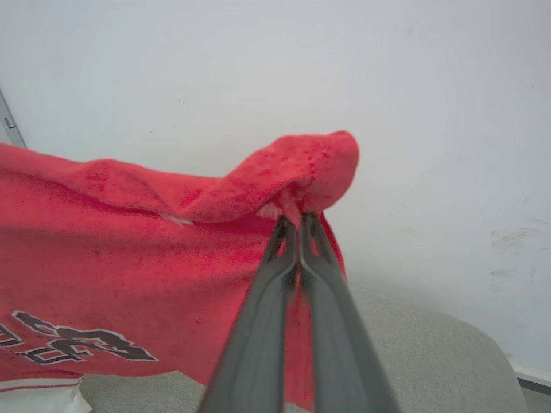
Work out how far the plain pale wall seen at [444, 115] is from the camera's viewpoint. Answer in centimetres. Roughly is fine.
approx. 45 centimetres
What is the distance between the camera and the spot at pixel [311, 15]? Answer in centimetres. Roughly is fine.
approx. 45 centimetres
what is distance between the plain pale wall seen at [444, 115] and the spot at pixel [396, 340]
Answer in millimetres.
approx. 382 millimetres
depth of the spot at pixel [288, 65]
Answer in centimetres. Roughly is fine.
approx. 51 centimetres
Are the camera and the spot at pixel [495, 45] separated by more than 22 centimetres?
yes
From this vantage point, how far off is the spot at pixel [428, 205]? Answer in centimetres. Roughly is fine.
approx. 54 centimetres
